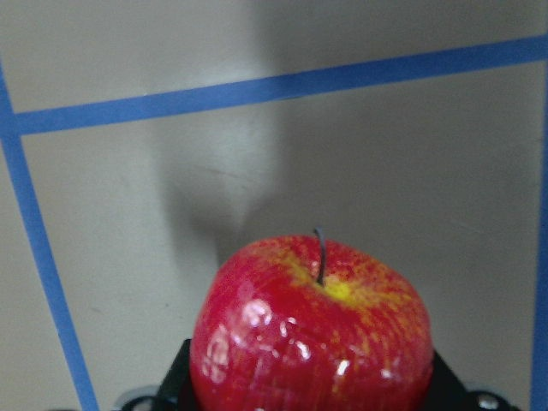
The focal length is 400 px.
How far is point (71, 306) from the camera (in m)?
0.199
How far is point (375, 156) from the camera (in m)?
0.175
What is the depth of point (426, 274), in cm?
18.9
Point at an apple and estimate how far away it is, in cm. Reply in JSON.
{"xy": [309, 325], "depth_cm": 11.8}
